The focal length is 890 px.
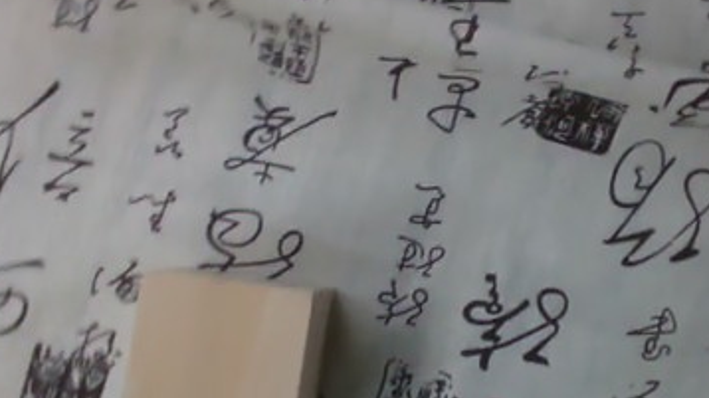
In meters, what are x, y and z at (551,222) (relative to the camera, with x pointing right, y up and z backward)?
(0.078, -0.009, -0.350)

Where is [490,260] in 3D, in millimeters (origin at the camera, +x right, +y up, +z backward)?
(54, -24, -351)

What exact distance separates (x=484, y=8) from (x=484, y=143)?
55 mm

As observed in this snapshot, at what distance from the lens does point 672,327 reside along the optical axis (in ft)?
1.119

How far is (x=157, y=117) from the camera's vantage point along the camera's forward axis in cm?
37.1

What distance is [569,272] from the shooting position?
0.347 meters

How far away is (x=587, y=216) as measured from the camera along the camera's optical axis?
349mm

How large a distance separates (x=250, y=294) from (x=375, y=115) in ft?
0.324

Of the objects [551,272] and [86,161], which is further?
[86,161]

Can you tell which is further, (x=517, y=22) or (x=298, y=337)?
(x=517, y=22)

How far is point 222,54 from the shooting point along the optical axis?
0.369 metres

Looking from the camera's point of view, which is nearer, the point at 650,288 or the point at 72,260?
the point at 650,288

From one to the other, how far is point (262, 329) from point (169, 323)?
1.24 inches

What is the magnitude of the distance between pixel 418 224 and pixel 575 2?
0.109 meters

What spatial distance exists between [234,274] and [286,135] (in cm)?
5.9

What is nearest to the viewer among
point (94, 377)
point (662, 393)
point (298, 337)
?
point (298, 337)

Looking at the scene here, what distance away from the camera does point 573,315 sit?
34.5 cm

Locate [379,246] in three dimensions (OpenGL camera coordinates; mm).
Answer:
(10, -19, -357)

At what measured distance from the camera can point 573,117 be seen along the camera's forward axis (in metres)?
0.348

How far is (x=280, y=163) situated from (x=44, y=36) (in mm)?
110

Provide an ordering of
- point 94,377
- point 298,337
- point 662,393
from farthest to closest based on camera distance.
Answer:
point 94,377
point 662,393
point 298,337

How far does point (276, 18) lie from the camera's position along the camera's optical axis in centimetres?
34.1

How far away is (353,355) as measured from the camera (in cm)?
35.3
